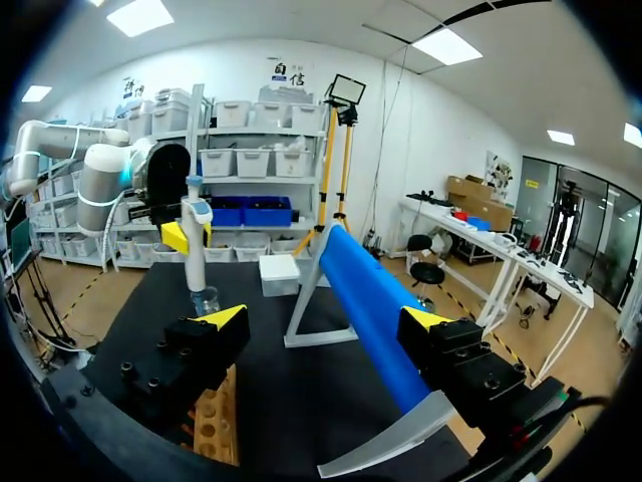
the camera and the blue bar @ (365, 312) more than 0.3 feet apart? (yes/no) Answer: Yes.
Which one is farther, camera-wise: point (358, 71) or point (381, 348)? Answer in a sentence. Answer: Of point (358, 71) and point (381, 348), the more remote from the camera is point (358, 71).
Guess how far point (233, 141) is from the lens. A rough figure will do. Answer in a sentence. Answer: The camera sees point (233, 141) at a depth of 6 feet.
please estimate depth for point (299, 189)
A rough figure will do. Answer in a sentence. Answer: In camera coordinates, point (299, 189) has a depth of 8 feet.
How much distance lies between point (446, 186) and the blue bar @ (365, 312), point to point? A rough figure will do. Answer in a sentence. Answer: Between point (446, 186) and the blue bar @ (365, 312), the distance is 11 feet.
